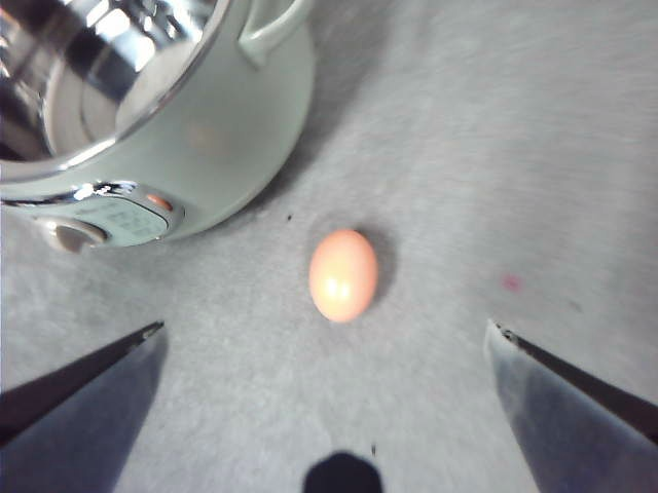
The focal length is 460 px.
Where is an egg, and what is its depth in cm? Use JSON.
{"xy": [343, 273], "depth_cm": 28.1}
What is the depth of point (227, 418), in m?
0.315
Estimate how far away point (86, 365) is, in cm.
9.8
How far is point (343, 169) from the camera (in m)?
0.340
